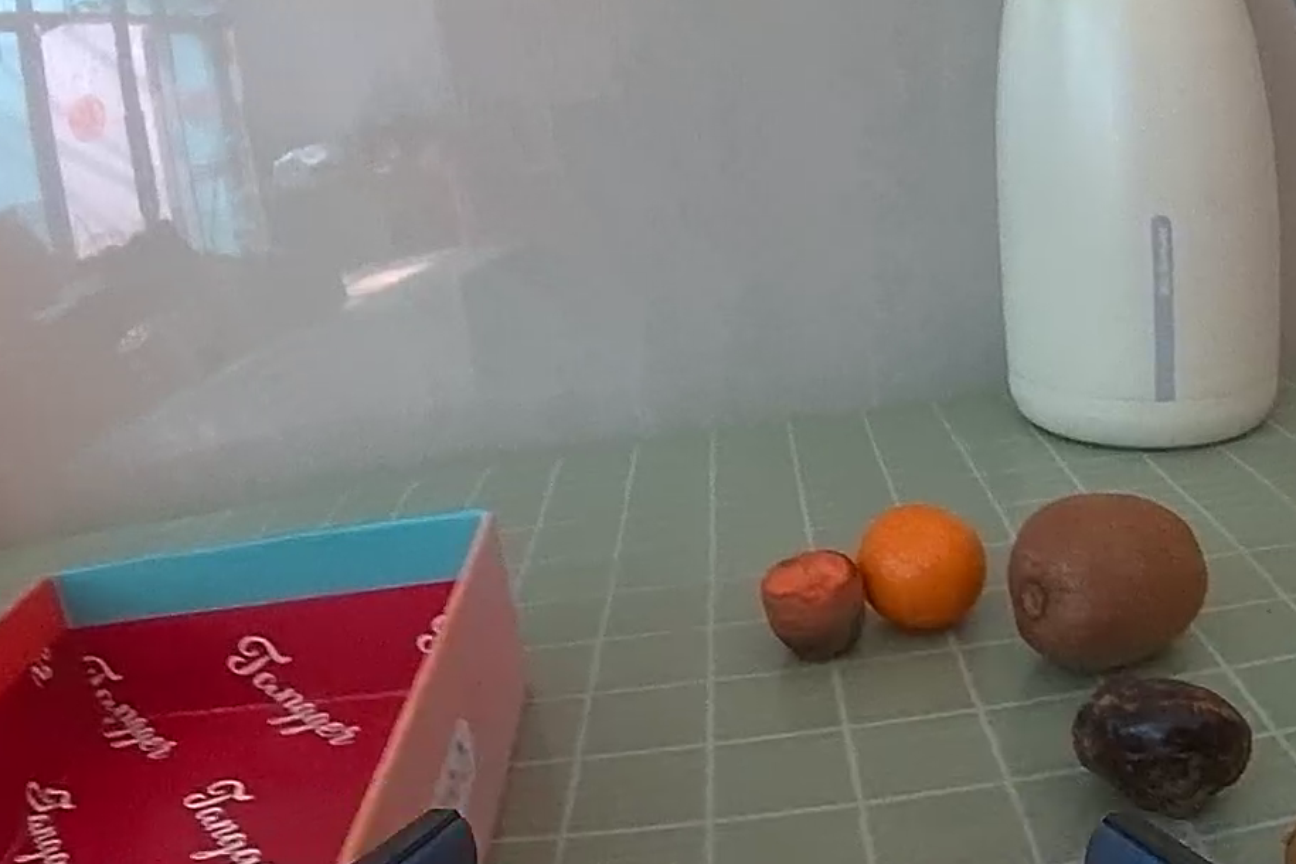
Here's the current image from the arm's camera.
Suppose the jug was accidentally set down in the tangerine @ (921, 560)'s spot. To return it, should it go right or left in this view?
right

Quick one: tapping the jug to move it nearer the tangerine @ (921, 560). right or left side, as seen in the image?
right

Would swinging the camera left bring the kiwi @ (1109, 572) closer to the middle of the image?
no

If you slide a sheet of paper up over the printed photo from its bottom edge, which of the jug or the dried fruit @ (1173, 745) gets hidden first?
the dried fruit

